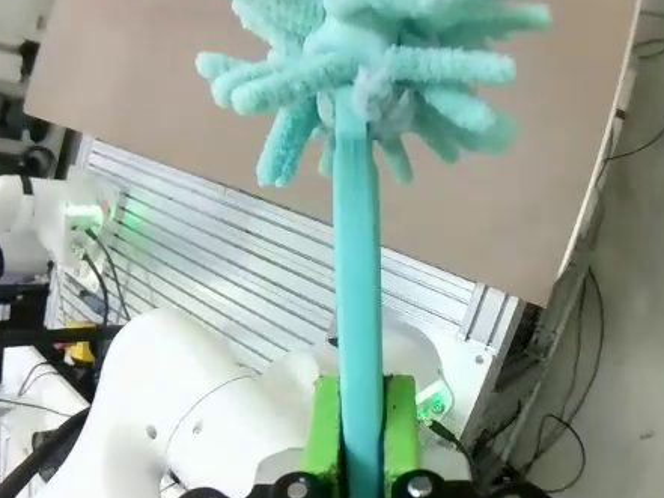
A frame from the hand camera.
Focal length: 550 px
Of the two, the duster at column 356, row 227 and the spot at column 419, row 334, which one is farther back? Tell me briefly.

That would be the spot at column 419, row 334.

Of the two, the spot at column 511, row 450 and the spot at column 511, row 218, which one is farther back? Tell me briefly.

That would be the spot at column 511, row 450.

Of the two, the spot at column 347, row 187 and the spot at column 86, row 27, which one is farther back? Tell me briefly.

That would be the spot at column 86, row 27.

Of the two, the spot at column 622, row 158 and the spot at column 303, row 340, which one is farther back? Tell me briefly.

That would be the spot at column 622, row 158.

